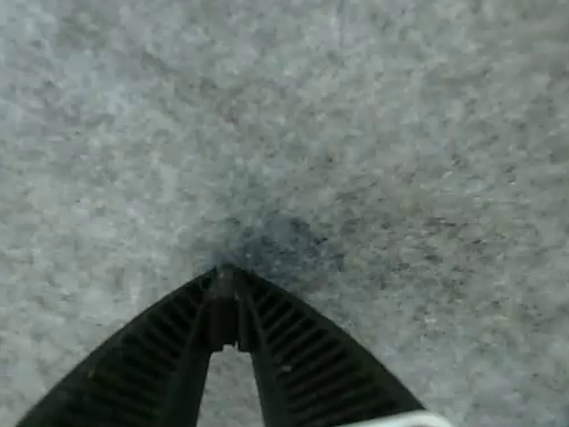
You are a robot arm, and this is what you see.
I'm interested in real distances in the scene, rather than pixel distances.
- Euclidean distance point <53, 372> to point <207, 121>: 0.075 metres
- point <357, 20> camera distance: 0.094 metres
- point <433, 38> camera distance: 0.096 metres
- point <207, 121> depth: 0.101 metres
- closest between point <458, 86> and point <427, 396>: point <458, 86>
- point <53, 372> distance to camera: 0.128 metres
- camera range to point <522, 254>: 0.120 metres
